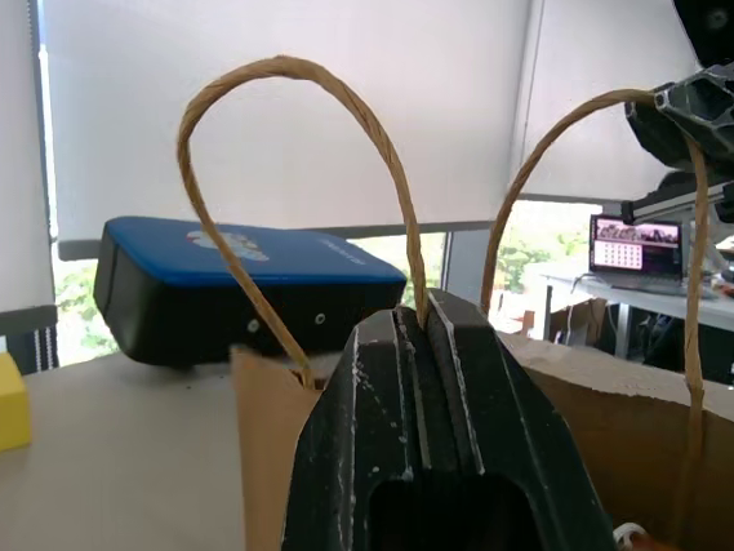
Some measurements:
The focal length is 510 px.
Depth-wise, how much farther is pixel (626,252) than pixel (70,190) in m?
Answer: ~0.850 m
What's the distance from my viewpoint to pixel (336,256) in m?
Answer: ~0.661 m
What is the Euclidean distance between pixel (569,439) and pixel (71,31) in m?
Answer: ~0.798 m
depth of pixel (690,434)
[m]
Answer: ~0.259 m
Which is nearer in depth, pixel (569,439) or pixel (71,31)?
Answer: pixel (569,439)
Is pixel (212,23) in excess of 0.44 m from the lens?
Answer: yes
